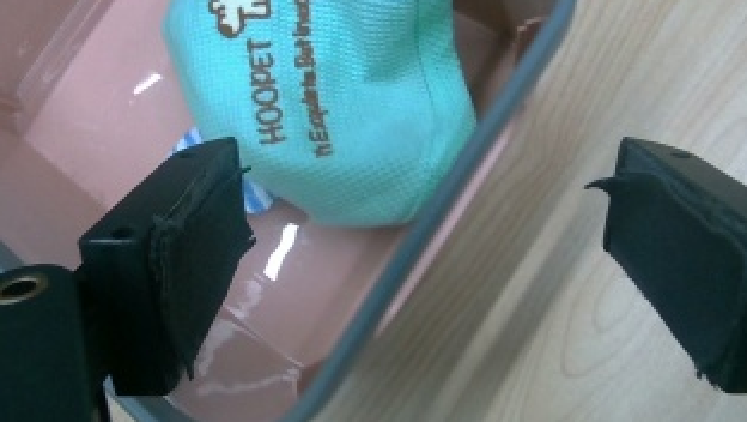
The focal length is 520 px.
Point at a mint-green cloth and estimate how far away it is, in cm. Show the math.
Pixel: (331, 58)
Edges: (184, 81), (454, 41)
Apparent size = sqrt((454 - 184)^2 + (81 - 41)^2) = 273 px
Actual size: about 10.1 cm
Distance from the camera = focal length * actual size / apparent size = 520 * 10.1 / 273 = 19.2 cm
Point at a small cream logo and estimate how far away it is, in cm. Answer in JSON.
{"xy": [238, 5], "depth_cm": 18.2}
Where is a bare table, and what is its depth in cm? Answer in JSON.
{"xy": [721, 34], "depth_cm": 21.7}
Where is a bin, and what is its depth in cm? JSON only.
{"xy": [27, 116], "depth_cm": 28.6}
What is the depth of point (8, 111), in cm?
28.4
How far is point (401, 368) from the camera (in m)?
0.220
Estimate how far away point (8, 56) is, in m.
0.276
